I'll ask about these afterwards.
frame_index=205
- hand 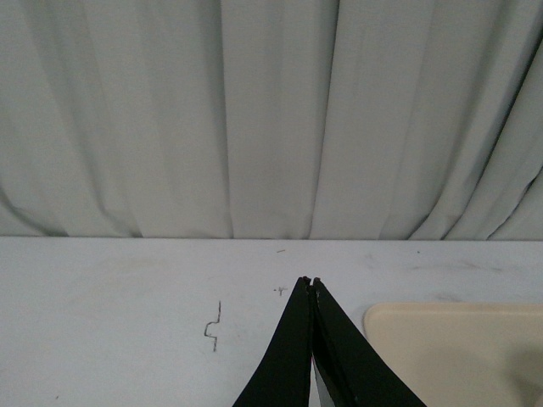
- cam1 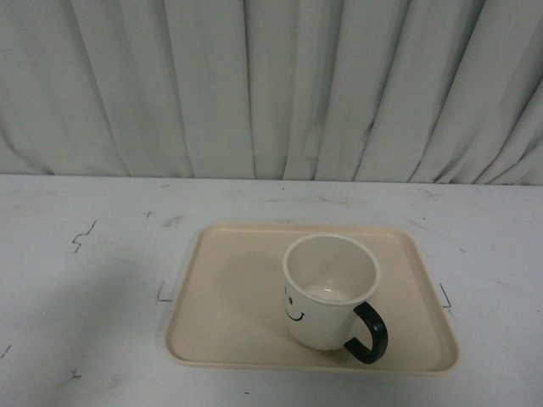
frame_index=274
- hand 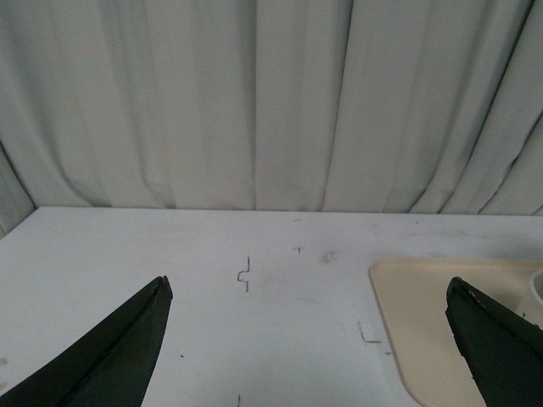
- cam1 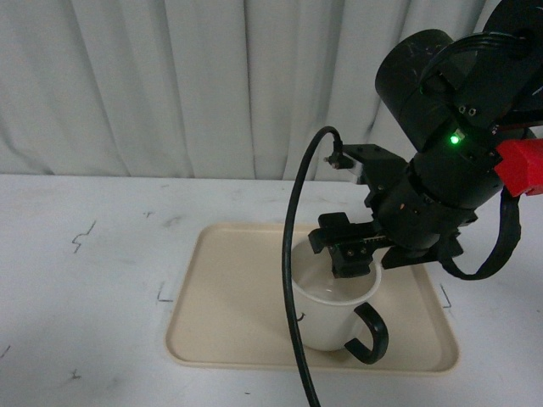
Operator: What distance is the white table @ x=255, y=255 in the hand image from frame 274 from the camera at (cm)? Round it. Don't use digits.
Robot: fifty-one centimetres
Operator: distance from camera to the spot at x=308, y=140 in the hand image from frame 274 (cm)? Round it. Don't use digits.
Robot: fifty-two centimetres
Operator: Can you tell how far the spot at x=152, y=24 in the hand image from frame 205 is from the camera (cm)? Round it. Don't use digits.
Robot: thirty-four centimetres
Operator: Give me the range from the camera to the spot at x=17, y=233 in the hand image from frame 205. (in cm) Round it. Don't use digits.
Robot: fifty-three centimetres
